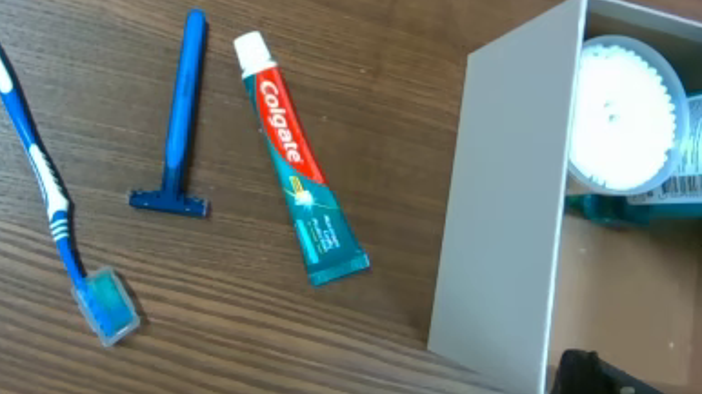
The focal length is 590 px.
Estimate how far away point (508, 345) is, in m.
0.267
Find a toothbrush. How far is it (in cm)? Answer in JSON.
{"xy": [99, 293], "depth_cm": 30.3}
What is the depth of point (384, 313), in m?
0.342
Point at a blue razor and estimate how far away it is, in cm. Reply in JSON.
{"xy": [168, 198], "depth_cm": 31.6}
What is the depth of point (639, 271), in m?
0.376
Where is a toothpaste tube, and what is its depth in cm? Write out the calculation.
Position in the image: (333, 253)
Endpoints: (253, 33), (341, 275)
Size in pixels = sqrt((341 - 253)^2 + (275 - 33)^2) = 258 px
Real size: about 14.2 cm
Depth = focal length * real size / size in pixels = 590 * 14.2 / 258 = 32.5 cm
